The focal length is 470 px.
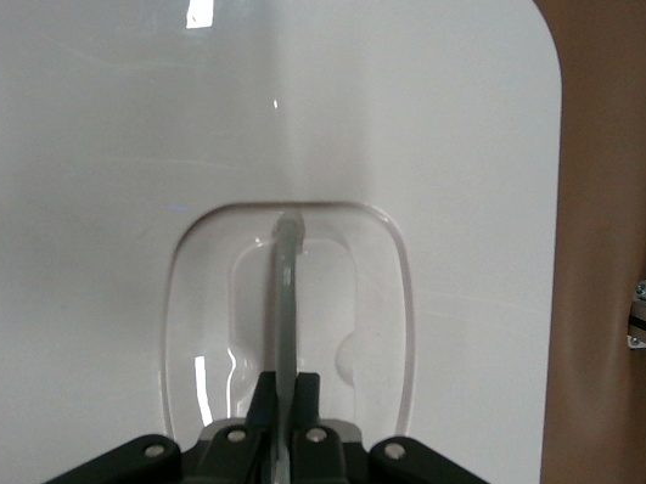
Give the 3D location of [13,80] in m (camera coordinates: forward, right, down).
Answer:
(0.159, -0.106, -0.055)

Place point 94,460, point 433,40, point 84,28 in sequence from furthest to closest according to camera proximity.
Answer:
point 433,40 > point 84,28 > point 94,460

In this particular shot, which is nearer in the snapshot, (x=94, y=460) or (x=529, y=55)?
(x=94, y=460)

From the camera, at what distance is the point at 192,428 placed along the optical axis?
0.603ft

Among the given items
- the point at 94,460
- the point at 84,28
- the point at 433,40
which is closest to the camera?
the point at 94,460

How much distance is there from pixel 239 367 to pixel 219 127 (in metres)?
0.094

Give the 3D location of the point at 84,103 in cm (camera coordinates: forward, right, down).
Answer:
(16.6, -8.5, -4.9)

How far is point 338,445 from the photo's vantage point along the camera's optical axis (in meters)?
0.116

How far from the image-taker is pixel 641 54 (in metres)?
0.477

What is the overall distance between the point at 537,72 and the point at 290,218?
0.115 m

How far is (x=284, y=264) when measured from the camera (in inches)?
6.73

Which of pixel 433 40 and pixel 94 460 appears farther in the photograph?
pixel 433 40

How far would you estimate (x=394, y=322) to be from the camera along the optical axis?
0.643 ft

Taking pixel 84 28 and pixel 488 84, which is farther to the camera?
pixel 488 84

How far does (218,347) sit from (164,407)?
0.031 metres

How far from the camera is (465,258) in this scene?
0.199 metres

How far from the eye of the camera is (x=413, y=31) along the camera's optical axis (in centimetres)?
18.0

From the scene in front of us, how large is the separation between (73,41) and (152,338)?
0.362 feet

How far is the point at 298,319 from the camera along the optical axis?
188 millimetres

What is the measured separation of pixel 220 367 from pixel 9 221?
0.094m

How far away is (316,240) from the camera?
0.188 metres

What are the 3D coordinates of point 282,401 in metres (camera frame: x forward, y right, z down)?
(0.148, -0.013, 0.050)

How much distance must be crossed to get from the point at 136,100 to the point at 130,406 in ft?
0.377
